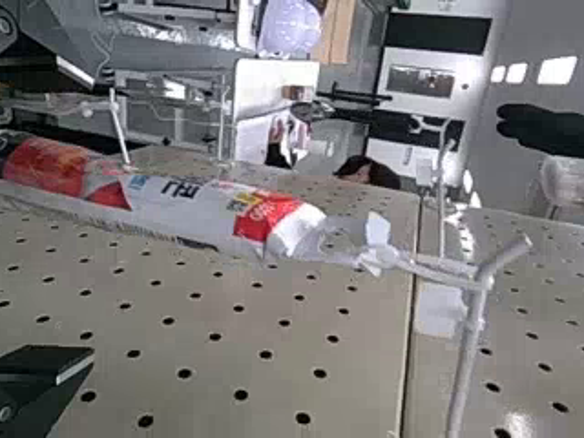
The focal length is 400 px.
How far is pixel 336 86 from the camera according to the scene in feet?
12.323

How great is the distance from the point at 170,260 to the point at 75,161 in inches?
5.75

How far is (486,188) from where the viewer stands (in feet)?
12.276

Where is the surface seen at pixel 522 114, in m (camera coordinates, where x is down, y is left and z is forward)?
(-0.099, -0.216, 0.377)

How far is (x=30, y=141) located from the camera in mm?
154

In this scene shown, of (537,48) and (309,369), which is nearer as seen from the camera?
(309,369)

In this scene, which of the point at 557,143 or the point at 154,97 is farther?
the point at 154,97

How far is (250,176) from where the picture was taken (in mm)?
498

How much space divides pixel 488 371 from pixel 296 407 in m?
0.108

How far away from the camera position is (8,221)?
30.3cm

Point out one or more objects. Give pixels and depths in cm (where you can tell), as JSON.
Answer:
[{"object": "hook", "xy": [466, 347], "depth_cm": 12.3}, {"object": "pegboard", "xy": [358, 365], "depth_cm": 20.4}, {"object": "white tie", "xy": [376, 247]}, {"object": "red-and-white tube", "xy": [183, 203], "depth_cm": 12.5}]

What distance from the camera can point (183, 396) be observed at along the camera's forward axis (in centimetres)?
17.1

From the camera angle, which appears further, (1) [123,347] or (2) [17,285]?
(2) [17,285]

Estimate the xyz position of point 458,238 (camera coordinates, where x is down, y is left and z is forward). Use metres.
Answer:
(0.018, -0.159, 0.385)

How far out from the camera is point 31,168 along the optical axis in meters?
0.142

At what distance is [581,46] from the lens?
9.470 ft

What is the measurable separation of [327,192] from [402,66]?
4226 millimetres

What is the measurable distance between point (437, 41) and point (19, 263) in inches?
177.19
